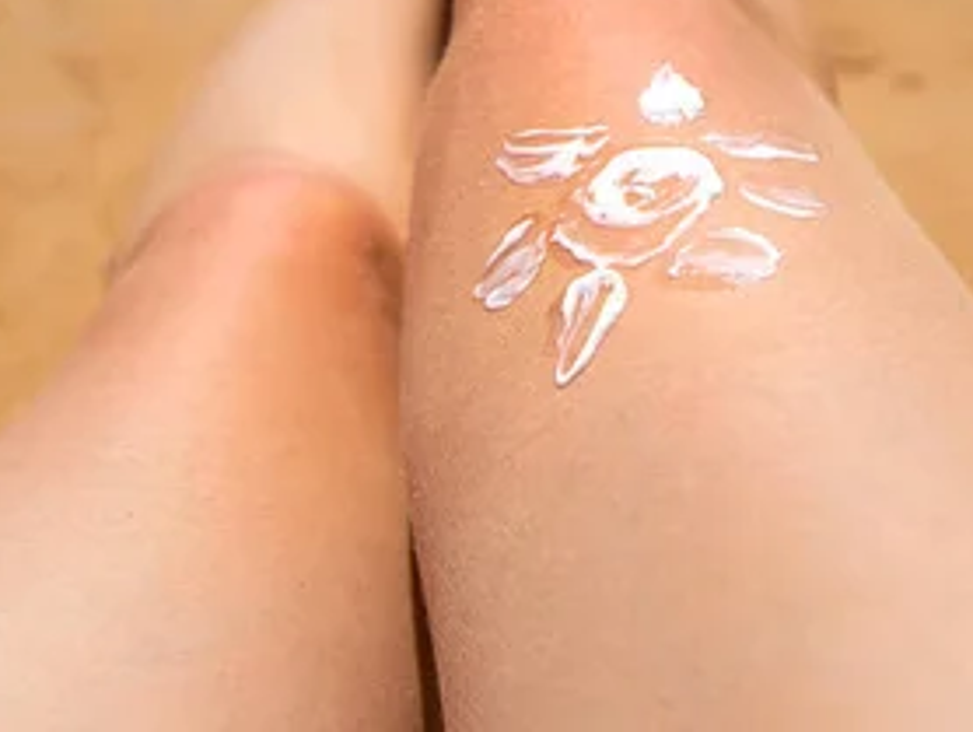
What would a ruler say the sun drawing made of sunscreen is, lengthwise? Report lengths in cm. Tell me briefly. I make the sun drawing made of sunscreen about 10.0cm.
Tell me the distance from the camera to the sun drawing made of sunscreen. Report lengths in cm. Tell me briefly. Somewhere near 77.8cm.
